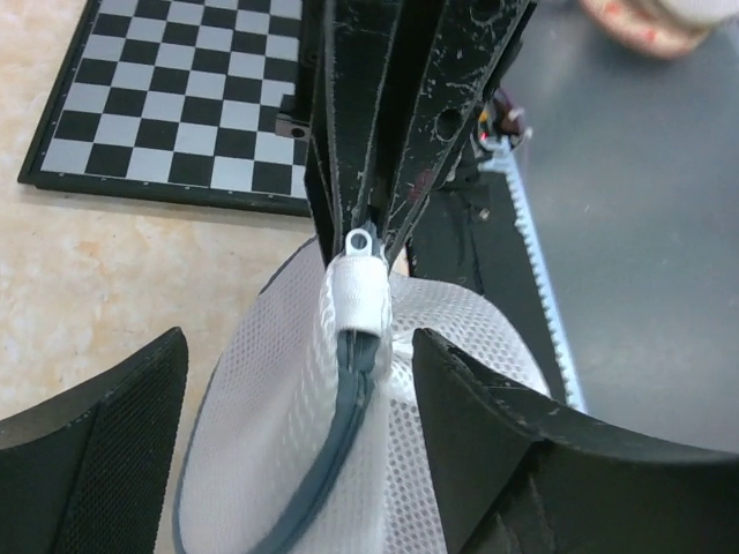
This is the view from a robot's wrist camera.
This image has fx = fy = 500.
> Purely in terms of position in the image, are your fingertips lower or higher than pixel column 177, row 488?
The fingertips are higher in the image.
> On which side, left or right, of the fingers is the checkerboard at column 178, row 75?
Left, that's it.
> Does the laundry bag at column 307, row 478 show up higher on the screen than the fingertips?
No.
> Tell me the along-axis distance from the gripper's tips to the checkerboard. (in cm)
Something like 39.2 cm.
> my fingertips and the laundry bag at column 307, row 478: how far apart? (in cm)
Around 4.0 cm, I'd say.
